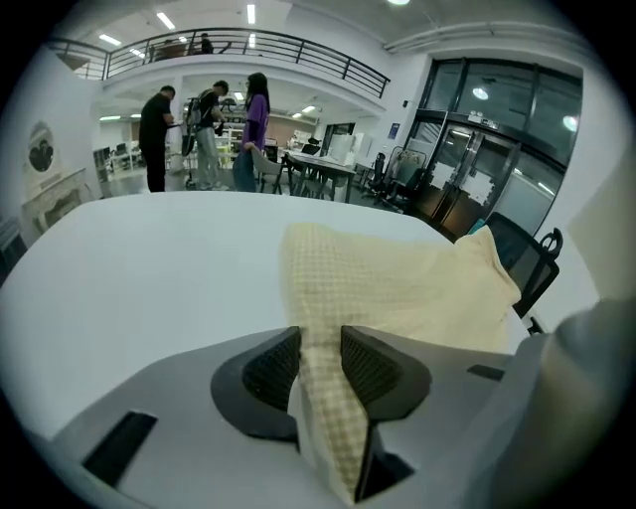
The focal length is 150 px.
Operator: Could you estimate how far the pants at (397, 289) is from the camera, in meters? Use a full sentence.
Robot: The pants at (397, 289) sits 0.15 m from the camera.
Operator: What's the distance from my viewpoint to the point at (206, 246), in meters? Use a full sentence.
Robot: The point at (206, 246) has a depth from the camera of 0.17 m.
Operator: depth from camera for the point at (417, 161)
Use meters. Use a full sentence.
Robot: From where the picture was taken, the point at (417, 161) is about 2.75 m away.
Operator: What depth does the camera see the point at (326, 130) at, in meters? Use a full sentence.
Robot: The point at (326, 130) lies at roughly 5.68 m from the camera.
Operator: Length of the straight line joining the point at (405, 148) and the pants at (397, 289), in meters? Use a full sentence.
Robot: From the point at (405, 148) to the pants at (397, 289) it is 4.64 m.
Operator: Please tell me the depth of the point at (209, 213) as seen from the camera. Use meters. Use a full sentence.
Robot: In camera coordinates, the point at (209, 213) has a depth of 0.22 m.
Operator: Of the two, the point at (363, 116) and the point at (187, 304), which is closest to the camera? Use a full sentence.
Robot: Weighing the point at (363, 116) against the point at (187, 304) for camera distance, the nearer is the point at (187, 304).
